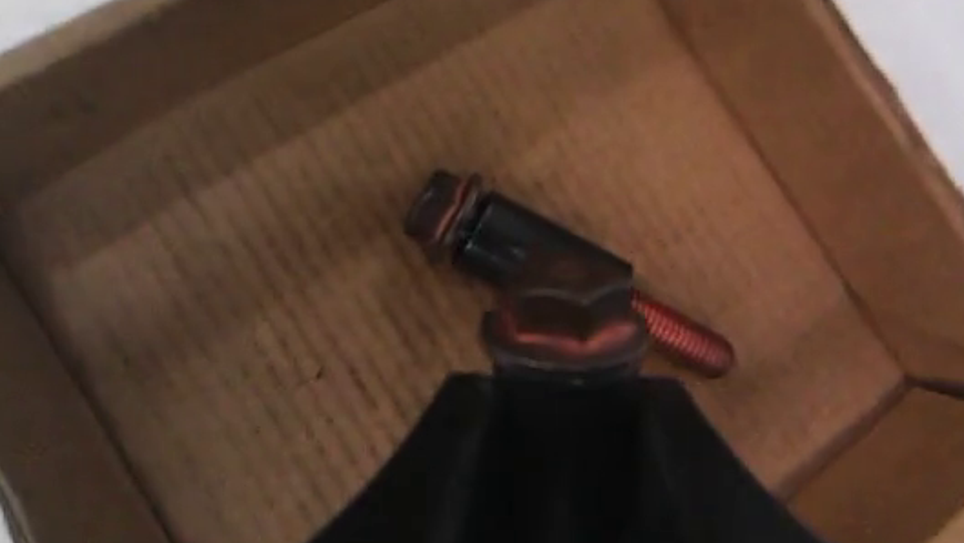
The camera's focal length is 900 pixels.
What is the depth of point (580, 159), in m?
0.200
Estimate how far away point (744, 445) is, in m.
0.197
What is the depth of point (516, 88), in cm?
20.0
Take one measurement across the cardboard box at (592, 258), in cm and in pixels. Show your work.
Actual span ≈ 16.8 cm
Edges: (11, 518), (906, 119)
Span in the image = √((906 − 11)² + (518 − 119)²) = 980 px
